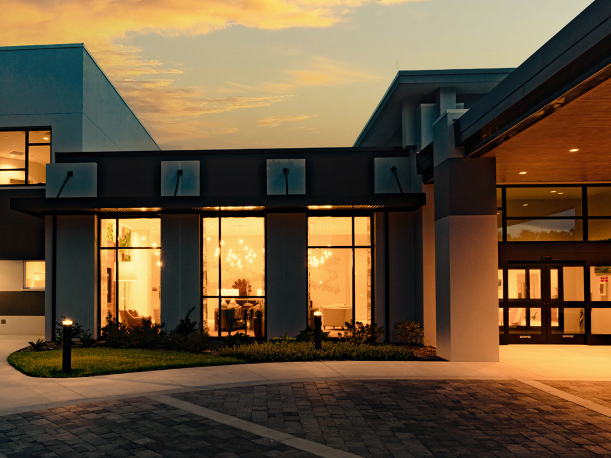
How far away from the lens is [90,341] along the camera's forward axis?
16.1 meters

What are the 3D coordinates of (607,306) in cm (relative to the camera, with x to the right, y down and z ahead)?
(959, 258, 1882)

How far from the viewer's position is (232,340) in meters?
15.9

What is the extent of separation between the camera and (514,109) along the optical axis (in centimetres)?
1163

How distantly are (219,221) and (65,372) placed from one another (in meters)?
7.75

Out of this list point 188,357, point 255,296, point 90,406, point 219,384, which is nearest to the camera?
point 90,406

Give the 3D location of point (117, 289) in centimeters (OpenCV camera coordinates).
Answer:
(-613, 198, 1697)

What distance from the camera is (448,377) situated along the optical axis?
1147cm

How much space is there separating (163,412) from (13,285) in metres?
14.0

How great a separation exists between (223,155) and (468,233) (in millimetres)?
7650

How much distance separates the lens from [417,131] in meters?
27.7

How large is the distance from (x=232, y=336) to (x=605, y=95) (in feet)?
36.1

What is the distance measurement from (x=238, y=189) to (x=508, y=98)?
824 cm

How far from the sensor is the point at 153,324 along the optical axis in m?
16.4

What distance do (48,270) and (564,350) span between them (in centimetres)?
1611

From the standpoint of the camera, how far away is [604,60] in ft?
29.9

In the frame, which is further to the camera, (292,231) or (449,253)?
(292,231)

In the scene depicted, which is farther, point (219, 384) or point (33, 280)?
point (33, 280)

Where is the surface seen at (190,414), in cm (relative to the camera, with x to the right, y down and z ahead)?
(-169, 273, 764)

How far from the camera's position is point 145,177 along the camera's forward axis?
55.4 feet

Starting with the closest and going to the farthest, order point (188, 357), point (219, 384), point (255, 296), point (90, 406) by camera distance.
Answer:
point (90, 406)
point (219, 384)
point (188, 357)
point (255, 296)

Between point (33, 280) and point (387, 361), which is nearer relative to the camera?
point (387, 361)

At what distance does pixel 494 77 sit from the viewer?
84.2 feet
